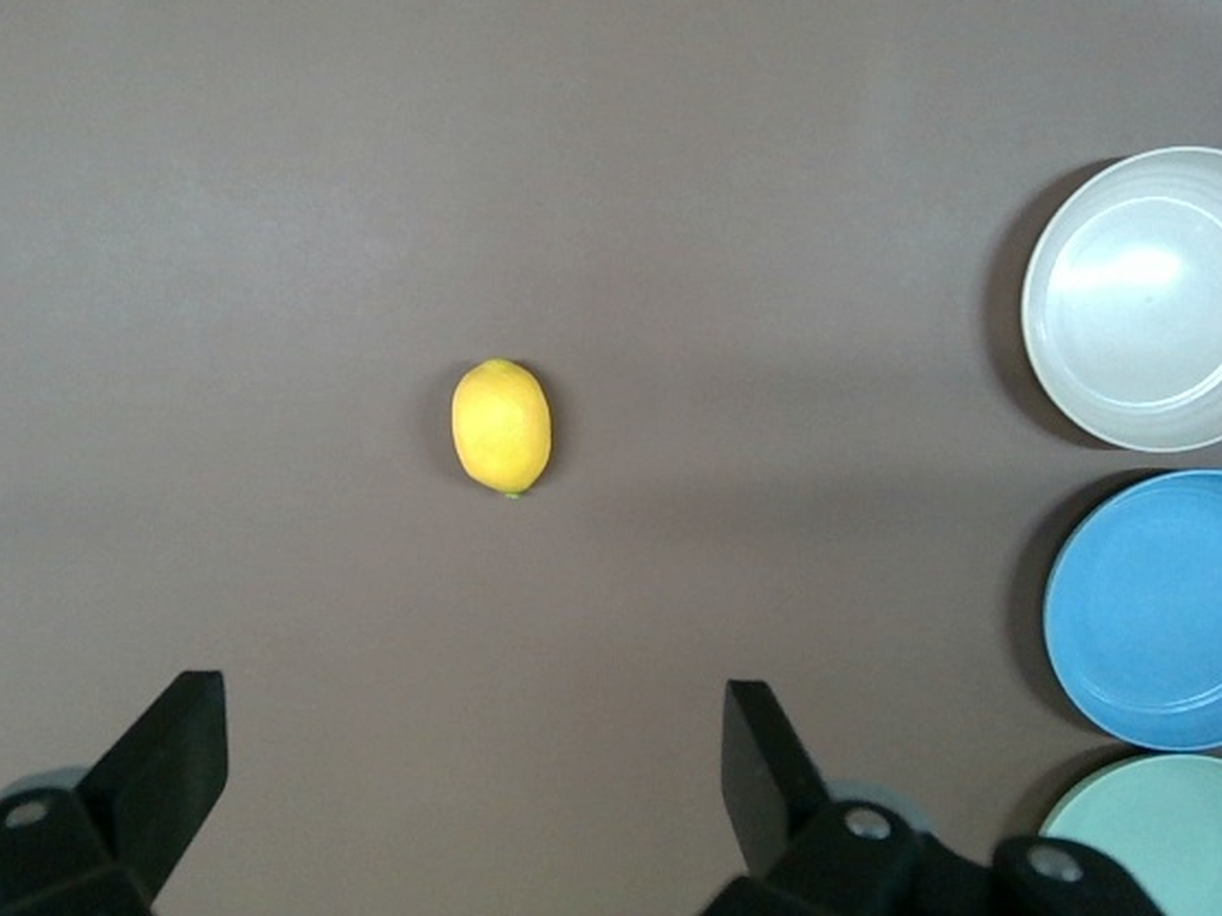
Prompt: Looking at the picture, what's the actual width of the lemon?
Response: 6.3 cm

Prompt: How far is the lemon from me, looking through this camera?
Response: 52.2 cm

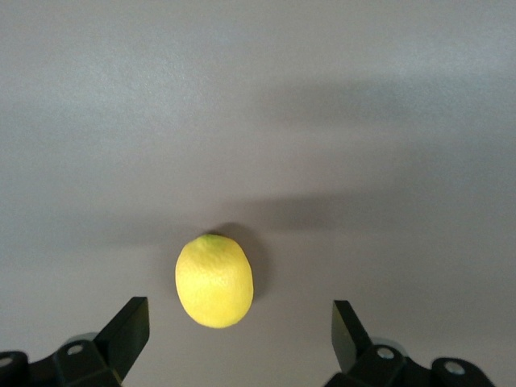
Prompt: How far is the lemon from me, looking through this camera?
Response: 23.5 cm

